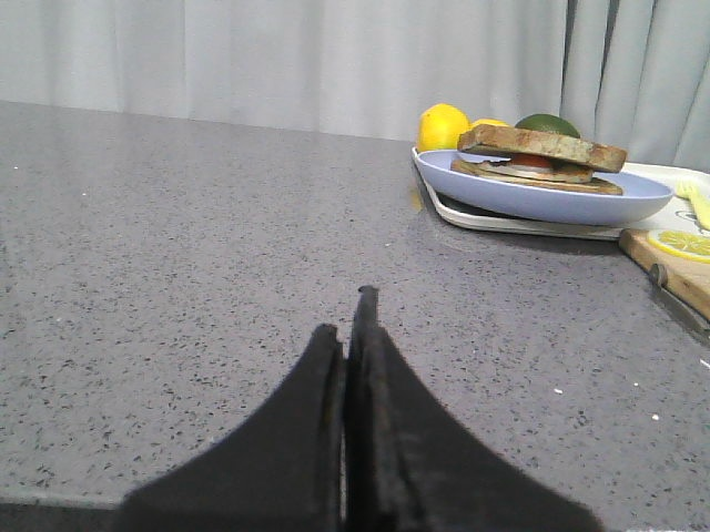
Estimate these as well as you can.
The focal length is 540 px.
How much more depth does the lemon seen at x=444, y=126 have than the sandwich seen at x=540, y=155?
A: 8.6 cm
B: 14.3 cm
B
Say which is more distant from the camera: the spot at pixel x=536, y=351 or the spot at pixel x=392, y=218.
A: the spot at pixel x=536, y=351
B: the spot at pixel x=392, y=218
B
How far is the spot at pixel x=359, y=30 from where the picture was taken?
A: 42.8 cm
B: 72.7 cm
B
